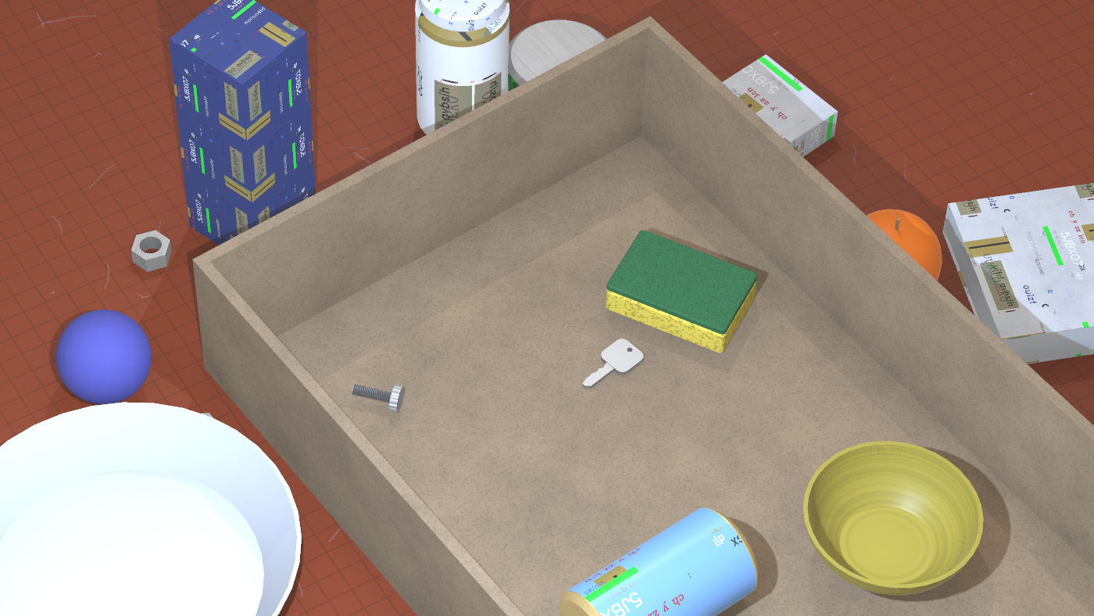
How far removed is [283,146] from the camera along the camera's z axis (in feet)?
6.81

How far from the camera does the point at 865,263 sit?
204.4 cm

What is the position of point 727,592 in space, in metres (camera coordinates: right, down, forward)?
(0.119, 0.187, 1.916)

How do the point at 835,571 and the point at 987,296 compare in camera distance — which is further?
the point at 987,296

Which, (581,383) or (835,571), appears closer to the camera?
(835,571)

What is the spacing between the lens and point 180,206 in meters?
2.18

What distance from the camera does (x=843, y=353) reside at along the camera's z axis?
2.10m

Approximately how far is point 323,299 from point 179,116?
6.57 inches

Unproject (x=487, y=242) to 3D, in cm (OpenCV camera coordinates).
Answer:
(-4.4, -4.8, 216.0)

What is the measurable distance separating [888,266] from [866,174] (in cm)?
20.9

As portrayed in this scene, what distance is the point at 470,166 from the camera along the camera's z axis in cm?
211.4

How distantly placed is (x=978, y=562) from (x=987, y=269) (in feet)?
0.79

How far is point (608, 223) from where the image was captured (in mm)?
2175

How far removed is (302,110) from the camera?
207.2 cm

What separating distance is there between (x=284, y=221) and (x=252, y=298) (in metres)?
0.07

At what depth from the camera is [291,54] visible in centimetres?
202.0

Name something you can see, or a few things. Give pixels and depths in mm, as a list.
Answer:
- key [616, 361]: 2087 mm
- bolt [382, 395]: 2052 mm

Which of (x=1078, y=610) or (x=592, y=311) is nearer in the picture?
(x=1078, y=610)
